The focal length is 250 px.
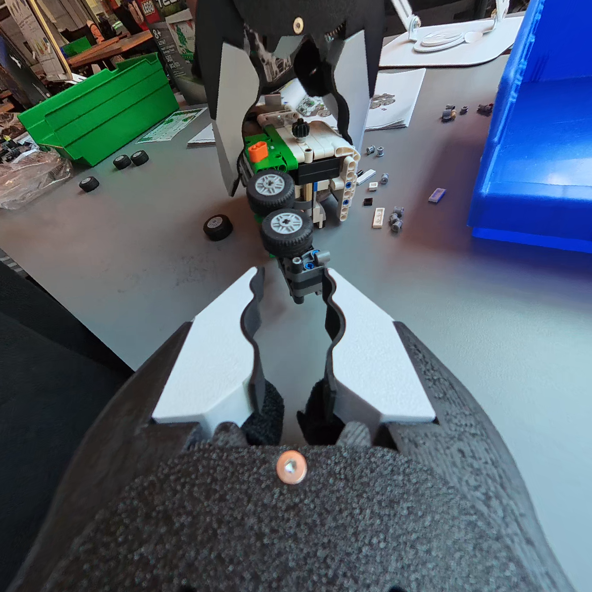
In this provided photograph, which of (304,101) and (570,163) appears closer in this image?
(570,163)

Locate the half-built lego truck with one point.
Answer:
[298, 179]

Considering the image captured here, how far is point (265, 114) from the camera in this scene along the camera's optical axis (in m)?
0.230

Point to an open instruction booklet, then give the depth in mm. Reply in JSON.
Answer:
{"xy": [394, 99], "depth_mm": 354}

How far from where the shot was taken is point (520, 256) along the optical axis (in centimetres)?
17.5

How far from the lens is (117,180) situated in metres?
0.460

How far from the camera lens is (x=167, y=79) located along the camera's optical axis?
1.927ft

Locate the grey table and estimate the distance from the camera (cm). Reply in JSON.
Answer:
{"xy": [448, 320], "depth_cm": 16.3}

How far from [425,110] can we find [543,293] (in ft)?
0.940

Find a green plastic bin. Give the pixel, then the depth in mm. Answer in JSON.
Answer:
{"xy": [96, 108], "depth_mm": 506}

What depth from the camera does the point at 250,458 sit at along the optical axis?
51 millimetres

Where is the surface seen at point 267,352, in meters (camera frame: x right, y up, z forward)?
(-0.021, -0.042, 0.184)

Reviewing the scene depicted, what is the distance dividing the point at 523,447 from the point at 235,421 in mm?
141

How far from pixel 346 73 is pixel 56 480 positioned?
333 mm

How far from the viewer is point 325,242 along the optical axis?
23.3 cm

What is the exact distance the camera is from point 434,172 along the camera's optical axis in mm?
248

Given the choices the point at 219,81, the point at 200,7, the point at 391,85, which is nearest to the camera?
the point at 200,7

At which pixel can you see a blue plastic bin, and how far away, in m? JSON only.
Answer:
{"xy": [538, 144], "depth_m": 0.228}

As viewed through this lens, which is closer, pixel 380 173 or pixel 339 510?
pixel 339 510

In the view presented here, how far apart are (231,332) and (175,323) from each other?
0.160 m

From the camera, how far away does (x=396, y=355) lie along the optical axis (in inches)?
3.13

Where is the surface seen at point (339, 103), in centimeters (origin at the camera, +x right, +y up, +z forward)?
(3.3, 14.5, 18.7)
